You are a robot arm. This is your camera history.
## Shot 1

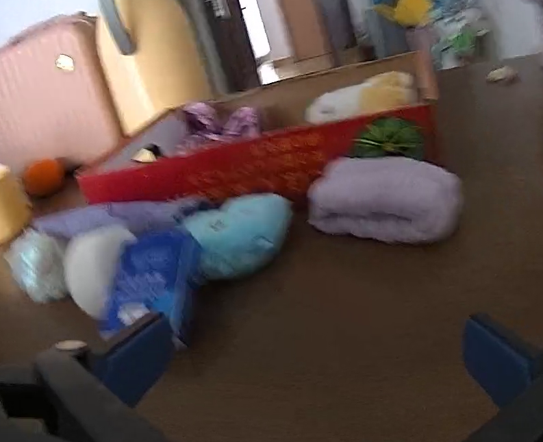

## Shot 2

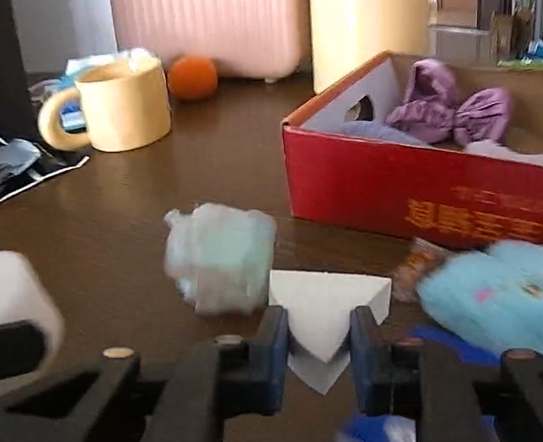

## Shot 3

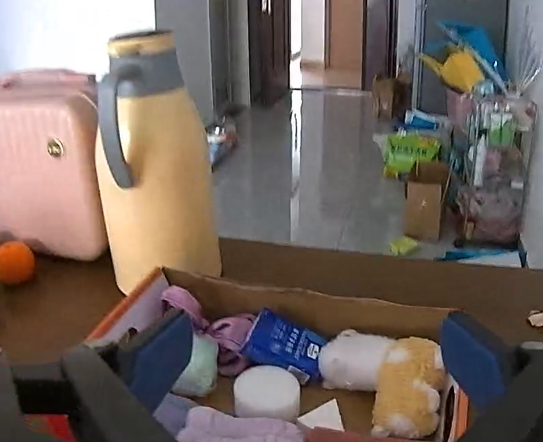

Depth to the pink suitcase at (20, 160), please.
62 centimetres
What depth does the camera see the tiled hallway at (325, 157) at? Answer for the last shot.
324 centimetres
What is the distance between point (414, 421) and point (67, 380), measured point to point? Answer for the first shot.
16 centimetres
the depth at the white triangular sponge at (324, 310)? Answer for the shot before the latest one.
14 centimetres
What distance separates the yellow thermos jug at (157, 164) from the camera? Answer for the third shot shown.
53 centimetres
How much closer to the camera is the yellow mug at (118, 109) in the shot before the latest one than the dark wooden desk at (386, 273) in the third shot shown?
16 centimetres
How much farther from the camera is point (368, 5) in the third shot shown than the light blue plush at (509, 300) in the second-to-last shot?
400 centimetres
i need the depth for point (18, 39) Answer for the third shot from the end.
73 centimetres
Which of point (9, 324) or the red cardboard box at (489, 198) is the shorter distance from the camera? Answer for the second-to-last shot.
point (9, 324)
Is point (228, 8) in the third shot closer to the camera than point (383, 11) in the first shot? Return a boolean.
false
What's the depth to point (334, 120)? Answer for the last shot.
392 centimetres
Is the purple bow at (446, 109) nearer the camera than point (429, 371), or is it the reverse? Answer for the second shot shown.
point (429, 371)
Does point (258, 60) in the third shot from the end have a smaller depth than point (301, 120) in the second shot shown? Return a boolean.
false
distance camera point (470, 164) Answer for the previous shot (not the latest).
27 centimetres
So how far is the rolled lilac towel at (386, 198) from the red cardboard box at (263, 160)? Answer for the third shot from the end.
12 centimetres
